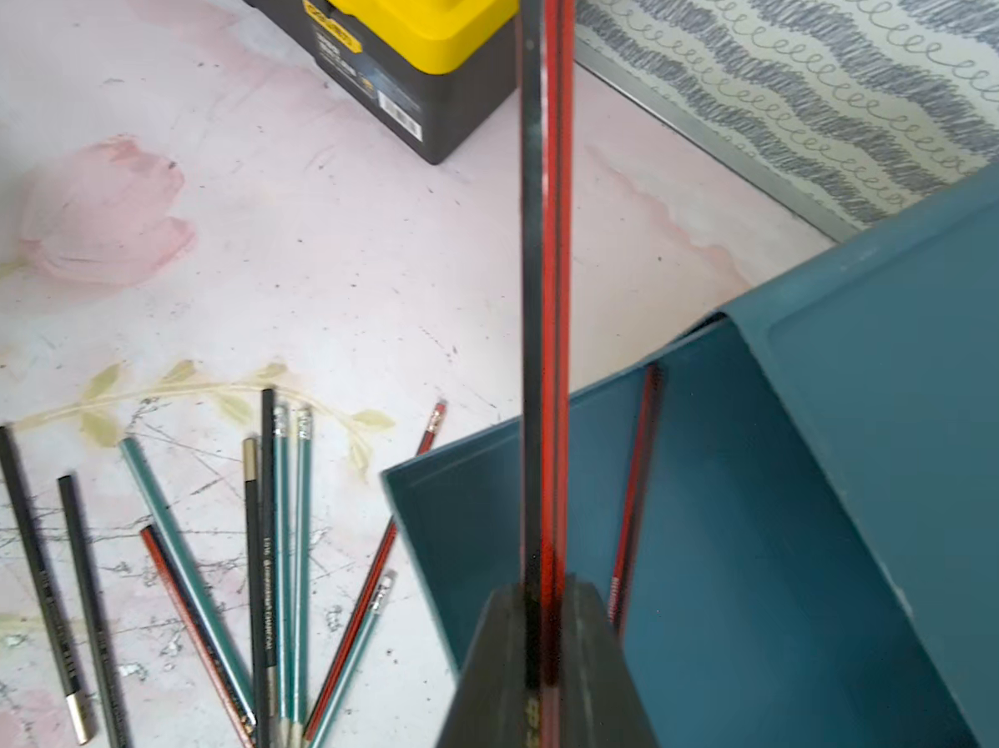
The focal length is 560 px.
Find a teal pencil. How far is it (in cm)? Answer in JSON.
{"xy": [168, 529], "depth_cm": 33.7}
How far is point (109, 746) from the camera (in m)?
0.305
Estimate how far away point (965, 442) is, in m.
0.201
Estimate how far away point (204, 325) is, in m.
0.383
